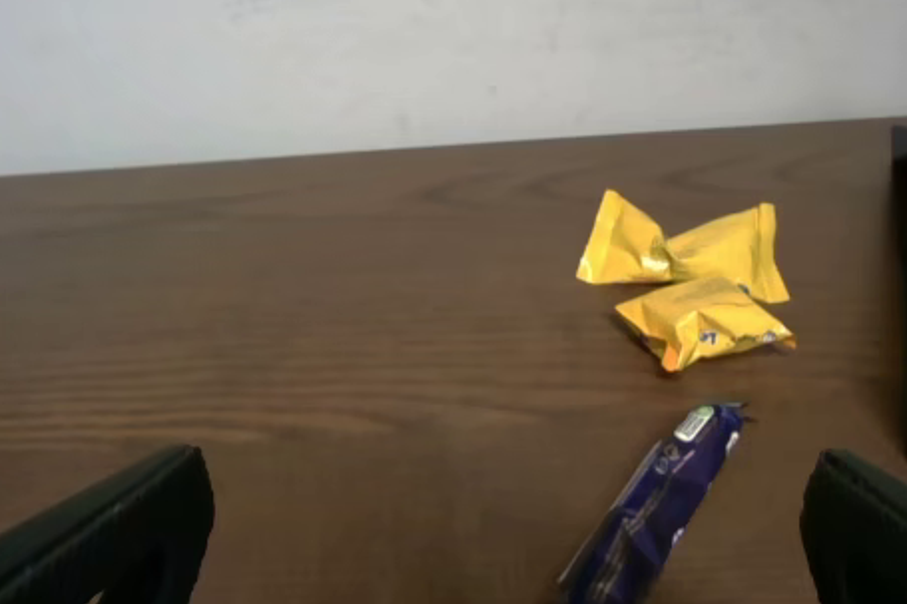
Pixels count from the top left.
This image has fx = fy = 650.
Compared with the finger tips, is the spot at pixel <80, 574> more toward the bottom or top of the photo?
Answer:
Bottom.
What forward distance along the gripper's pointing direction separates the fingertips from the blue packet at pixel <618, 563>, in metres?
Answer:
0.09 m.
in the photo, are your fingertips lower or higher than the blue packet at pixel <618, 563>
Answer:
Higher.
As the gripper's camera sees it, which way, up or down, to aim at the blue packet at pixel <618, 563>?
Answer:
Down.
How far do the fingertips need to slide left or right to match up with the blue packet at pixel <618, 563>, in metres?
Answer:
Right by 0.04 m.
